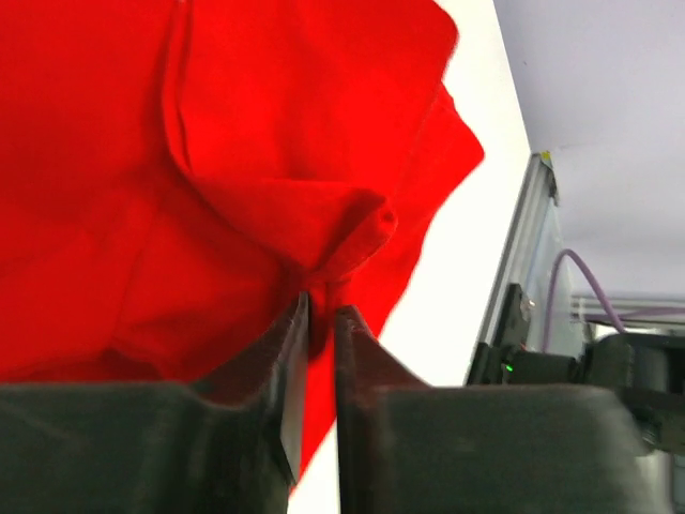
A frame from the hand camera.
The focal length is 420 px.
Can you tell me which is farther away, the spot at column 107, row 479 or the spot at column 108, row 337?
spot at column 108, row 337
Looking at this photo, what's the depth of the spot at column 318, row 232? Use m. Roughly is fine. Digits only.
0.15
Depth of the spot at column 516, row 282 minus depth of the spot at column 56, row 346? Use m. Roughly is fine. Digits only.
0.35
